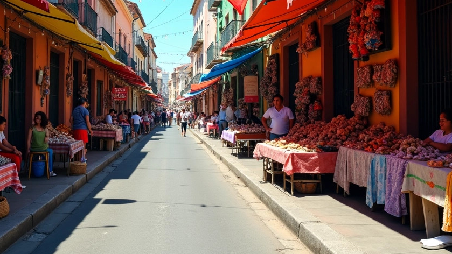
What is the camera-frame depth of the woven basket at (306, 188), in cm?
871.1
